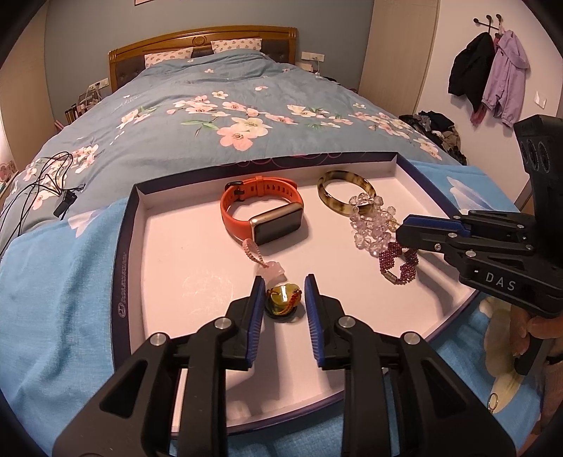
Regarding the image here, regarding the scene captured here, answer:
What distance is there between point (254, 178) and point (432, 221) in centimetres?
15.5

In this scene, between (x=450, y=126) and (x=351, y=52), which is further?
(x=351, y=52)

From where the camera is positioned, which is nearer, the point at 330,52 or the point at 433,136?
the point at 433,136

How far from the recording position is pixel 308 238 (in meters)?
0.168

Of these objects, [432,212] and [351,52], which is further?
[351,52]

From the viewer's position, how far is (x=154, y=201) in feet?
0.549

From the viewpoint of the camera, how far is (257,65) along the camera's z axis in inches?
48.92

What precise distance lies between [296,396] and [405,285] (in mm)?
112

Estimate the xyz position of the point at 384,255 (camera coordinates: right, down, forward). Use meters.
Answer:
(0.081, 0.023, 0.161)

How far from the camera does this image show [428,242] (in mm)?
127

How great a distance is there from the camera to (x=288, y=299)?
11.9cm

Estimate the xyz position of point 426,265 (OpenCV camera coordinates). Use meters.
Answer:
(0.125, 0.034, 0.158)

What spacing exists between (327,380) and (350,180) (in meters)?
0.193

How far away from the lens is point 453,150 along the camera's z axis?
1.129m

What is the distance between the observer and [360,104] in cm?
83.6

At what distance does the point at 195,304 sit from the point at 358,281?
0.113m

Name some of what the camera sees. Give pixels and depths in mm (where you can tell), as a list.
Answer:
- pink star charm [271,273]: 139 mm
- tray [127,246]: 123 mm
- small dark ring [282,314]
- watch [262,214]: 145 mm

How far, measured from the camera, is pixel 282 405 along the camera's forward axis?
88 millimetres
